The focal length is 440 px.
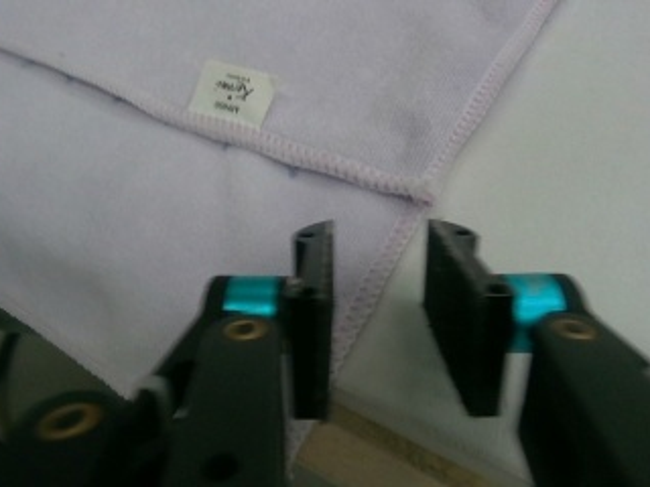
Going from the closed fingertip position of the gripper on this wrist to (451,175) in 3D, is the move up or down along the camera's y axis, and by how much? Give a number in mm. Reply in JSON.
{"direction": "up", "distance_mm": 27}

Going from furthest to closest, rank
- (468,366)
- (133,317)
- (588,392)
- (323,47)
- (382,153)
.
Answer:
1. (323,47)
2. (382,153)
3. (133,317)
4. (468,366)
5. (588,392)

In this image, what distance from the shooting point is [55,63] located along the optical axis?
179 mm

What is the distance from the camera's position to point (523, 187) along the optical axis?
0.414 ft

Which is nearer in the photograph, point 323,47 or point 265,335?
point 265,335

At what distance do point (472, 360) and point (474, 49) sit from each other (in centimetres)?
13.0

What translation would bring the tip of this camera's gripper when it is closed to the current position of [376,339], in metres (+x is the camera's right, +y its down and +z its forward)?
(0.003, 0.020, 0.007)

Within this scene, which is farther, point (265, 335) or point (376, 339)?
point (376, 339)

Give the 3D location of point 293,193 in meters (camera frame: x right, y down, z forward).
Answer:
(-0.010, -0.016, 0.141)

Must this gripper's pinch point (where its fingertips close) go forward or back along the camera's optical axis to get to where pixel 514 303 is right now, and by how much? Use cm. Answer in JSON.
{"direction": "back", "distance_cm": 4.2}

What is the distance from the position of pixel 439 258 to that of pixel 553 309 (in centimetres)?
2.5

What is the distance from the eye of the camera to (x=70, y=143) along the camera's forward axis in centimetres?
16.1

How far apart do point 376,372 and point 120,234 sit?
81mm

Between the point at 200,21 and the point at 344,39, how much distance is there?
0.212 ft

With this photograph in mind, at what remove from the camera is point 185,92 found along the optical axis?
164 mm

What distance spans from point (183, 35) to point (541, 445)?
0.188m

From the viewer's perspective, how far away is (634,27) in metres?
0.159

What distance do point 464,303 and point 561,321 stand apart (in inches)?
0.62

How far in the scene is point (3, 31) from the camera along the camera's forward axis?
192mm

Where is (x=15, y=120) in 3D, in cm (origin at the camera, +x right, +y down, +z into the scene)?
(-11.9, -4.7, 17.1)

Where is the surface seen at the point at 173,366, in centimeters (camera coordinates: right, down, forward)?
(-2.2, 1.8, 6.5)

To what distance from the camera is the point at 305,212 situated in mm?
130

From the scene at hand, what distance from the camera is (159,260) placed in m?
0.118

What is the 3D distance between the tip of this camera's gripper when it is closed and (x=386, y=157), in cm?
4.6

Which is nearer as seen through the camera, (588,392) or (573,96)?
(588,392)

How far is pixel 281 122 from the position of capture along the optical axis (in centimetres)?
15.3

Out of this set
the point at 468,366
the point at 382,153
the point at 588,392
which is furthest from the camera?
the point at 382,153
